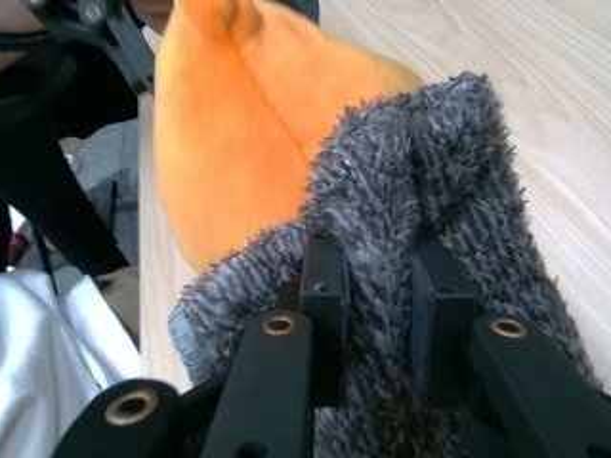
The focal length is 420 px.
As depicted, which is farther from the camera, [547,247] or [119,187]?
[119,187]

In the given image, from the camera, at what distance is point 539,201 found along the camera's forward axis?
0.641 ft

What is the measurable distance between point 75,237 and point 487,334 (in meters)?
0.53

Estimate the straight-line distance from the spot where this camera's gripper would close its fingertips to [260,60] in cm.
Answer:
7.4

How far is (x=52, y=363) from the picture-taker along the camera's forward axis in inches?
11.21

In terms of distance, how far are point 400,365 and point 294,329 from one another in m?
0.03

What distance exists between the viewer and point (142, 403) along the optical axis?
0.06 metres

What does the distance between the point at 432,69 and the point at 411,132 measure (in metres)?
0.23

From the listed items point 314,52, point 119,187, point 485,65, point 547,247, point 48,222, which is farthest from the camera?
point 119,187

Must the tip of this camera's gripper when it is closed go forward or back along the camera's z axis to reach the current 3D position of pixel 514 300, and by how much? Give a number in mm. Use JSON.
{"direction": "back", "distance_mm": 23}

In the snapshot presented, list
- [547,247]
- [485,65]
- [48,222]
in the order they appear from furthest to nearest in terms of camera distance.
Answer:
[48,222]
[485,65]
[547,247]

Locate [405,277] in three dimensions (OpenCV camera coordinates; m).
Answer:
(0.020, 0.010, 0.081)

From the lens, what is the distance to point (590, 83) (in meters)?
0.23

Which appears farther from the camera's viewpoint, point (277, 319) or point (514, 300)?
point (514, 300)

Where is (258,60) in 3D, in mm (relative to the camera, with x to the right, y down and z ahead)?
(-15, -56, 138)

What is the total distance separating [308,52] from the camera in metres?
0.14

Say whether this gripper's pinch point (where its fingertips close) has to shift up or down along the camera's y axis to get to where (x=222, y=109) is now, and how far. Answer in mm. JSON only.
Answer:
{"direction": "up", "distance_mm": 47}

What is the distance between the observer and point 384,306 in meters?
0.08

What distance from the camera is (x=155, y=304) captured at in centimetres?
23.4

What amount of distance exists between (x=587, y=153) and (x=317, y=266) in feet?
0.63

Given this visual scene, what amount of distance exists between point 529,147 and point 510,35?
0.11m

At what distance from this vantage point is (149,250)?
26.1cm

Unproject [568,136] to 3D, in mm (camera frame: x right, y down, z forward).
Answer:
(140, -49, 212)

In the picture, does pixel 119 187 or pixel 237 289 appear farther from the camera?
pixel 119 187

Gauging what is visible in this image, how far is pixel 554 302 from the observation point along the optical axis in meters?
0.09

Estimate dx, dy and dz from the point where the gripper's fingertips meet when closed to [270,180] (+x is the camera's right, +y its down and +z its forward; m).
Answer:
(-0.026, -0.023, 0.025)

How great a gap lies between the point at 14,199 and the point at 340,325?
1.637 ft
